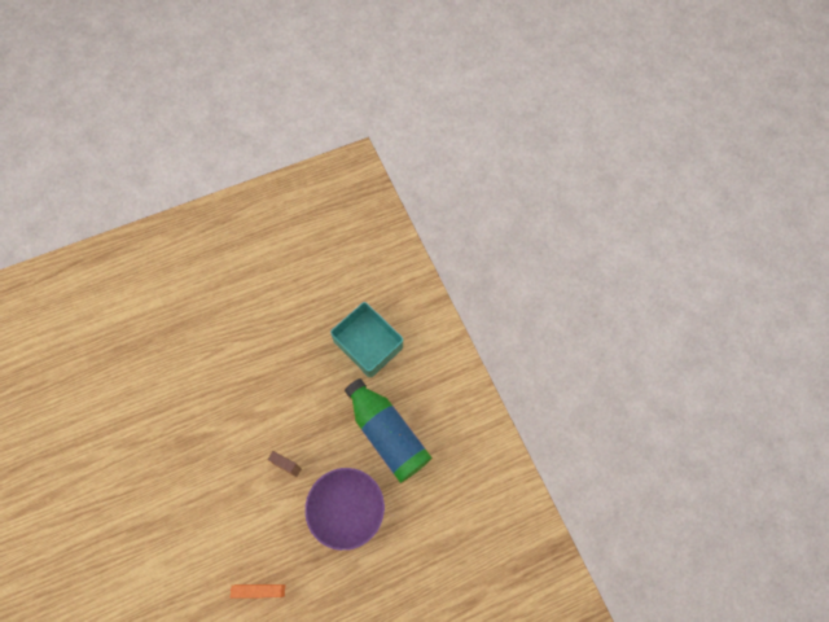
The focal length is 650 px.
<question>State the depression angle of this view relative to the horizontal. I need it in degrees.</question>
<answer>68°</answer>
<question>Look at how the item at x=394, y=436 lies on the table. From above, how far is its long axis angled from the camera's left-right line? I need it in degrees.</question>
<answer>53°</answer>
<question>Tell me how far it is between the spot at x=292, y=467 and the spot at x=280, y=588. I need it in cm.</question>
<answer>15.1 cm</answer>
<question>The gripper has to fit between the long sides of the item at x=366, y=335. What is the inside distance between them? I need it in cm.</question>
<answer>6.8 cm</answer>
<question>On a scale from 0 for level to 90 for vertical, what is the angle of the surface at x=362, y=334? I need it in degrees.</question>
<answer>0°</answer>
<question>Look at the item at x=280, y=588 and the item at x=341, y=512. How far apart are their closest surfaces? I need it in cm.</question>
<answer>6.8 cm</answer>
